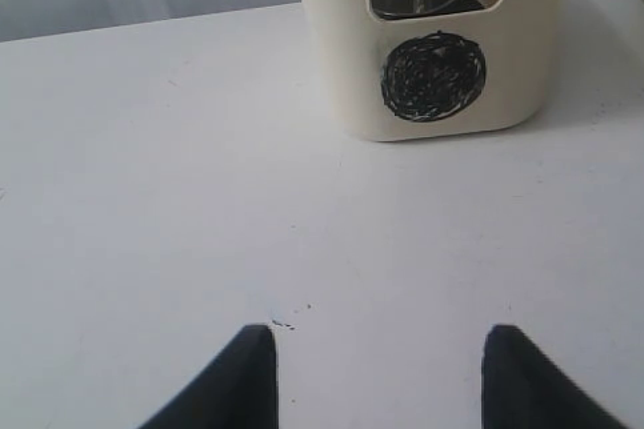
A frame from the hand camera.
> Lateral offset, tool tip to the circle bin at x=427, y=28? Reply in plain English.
Maybe 29 mm right.
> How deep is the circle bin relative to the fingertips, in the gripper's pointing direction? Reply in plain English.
About 271 mm.
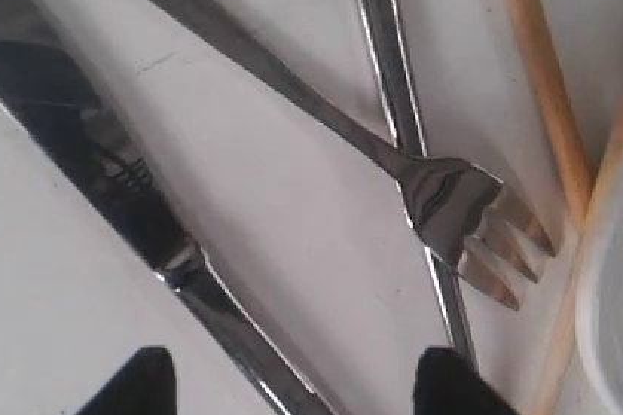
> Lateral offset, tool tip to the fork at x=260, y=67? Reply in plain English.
Maybe 7 mm left.
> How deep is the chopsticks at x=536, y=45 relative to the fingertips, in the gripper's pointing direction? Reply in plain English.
About 74 mm.
